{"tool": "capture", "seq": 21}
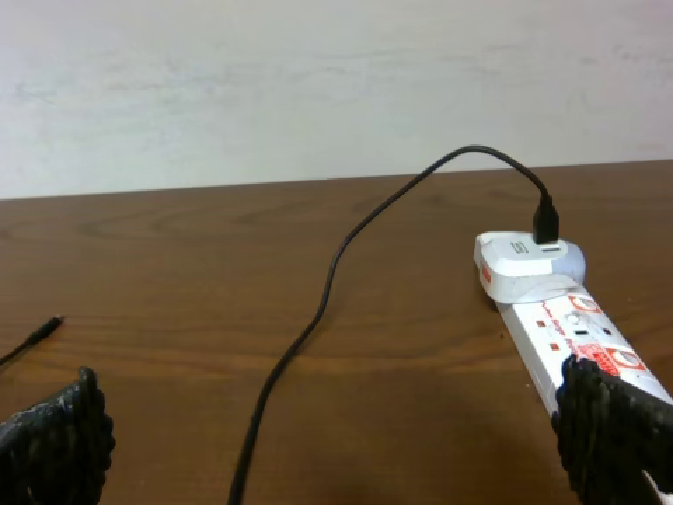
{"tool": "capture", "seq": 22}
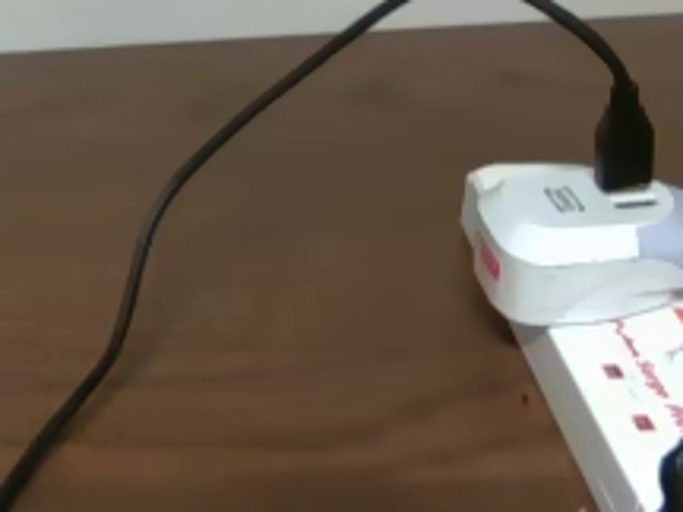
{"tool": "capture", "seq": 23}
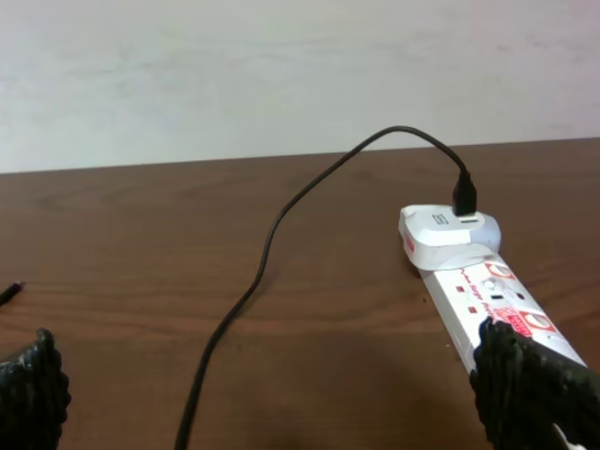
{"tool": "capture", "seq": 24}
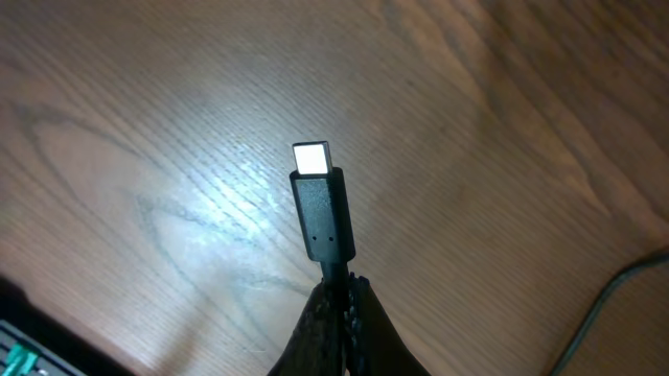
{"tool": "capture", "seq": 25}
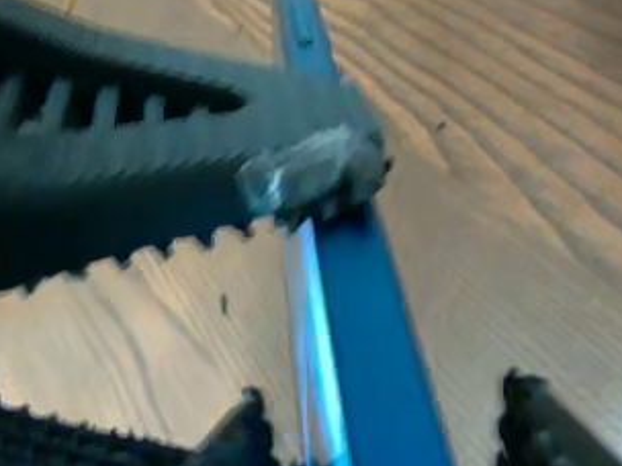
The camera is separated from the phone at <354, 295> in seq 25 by 60 mm.
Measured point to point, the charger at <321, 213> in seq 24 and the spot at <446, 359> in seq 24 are 253 mm apart.
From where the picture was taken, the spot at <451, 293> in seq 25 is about 301 mm away.
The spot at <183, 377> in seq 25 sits 451 mm from the camera.
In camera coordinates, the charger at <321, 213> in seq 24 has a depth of 86 mm.
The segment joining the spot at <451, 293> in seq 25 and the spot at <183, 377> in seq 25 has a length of 221 mm.
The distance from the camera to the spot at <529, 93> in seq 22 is 550 mm.
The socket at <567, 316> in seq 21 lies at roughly 318 mm from the camera.
